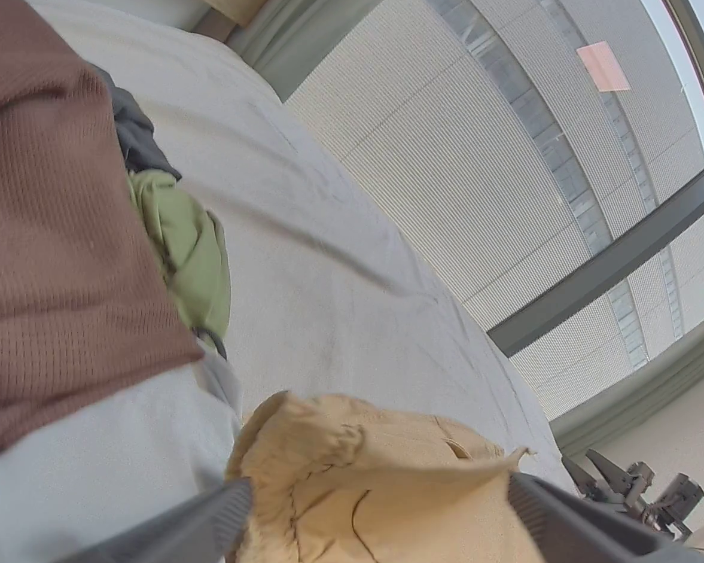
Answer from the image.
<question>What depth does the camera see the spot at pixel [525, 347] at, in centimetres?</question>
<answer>128.9cm</answer>
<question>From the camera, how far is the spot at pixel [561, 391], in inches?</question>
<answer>56.4in</answer>
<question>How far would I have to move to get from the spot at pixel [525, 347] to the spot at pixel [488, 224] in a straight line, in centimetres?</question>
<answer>60.1cm</answer>
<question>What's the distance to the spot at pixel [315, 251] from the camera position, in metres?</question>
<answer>0.385m</answer>
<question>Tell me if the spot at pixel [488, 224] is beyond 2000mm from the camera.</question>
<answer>No</answer>
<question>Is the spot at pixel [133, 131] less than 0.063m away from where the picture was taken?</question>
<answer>No</answer>
